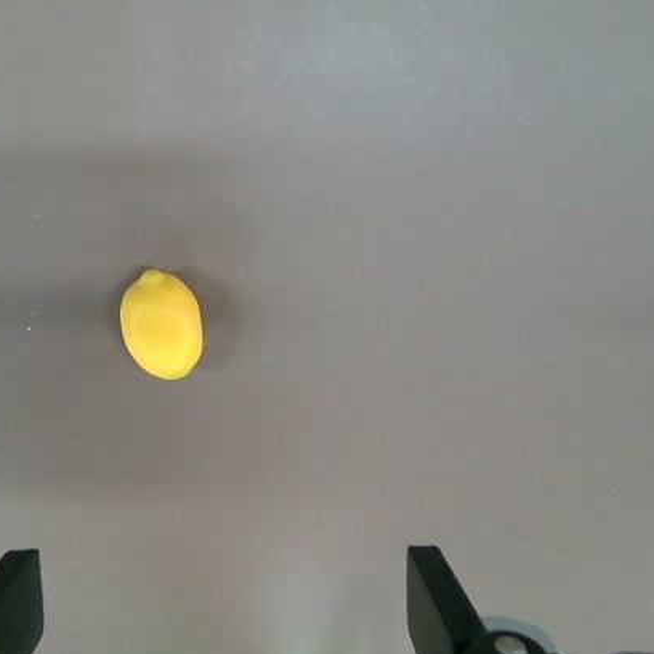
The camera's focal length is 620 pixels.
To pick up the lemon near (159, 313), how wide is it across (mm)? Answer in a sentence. The lemon near (159, 313) measures 61mm across.
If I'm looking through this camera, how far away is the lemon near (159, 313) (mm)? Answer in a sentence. The lemon near (159, 313) lies at roughly 469mm from the camera.
